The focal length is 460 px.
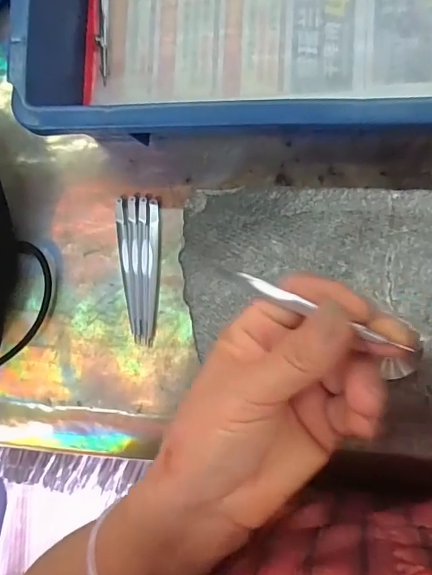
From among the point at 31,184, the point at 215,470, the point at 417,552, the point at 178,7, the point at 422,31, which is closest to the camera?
the point at 215,470

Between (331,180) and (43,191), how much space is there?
0.734 ft

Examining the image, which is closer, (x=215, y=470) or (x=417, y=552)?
(x=215, y=470)

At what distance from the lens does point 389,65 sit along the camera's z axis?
12.02 inches

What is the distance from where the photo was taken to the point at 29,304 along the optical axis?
36.0 cm

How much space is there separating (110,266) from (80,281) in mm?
27

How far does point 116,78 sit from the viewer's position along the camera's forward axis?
1.128 ft

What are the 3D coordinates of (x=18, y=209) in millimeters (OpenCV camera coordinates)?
(-158, -63, 371)

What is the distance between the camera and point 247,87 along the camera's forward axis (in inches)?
12.75

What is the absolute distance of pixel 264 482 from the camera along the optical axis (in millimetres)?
203

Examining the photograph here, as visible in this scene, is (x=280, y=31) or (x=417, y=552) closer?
(x=417, y=552)

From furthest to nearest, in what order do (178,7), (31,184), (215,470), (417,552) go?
(31,184) → (178,7) → (417,552) → (215,470)

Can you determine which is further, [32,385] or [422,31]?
[32,385]

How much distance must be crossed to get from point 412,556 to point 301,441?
0.237ft

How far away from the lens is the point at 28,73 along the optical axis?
0.939ft

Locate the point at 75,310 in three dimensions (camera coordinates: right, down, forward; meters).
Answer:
(-0.107, 0.017, 0.357)

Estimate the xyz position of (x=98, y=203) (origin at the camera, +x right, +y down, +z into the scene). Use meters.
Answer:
(-0.091, -0.065, 0.355)

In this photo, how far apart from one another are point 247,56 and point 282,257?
0.161 m

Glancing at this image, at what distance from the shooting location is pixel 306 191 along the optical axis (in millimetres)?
268

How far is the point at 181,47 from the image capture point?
1.097ft

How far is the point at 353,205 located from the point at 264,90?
121 millimetres

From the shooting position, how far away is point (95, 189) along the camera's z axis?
14.02 inches

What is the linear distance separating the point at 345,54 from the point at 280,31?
1.94 inches
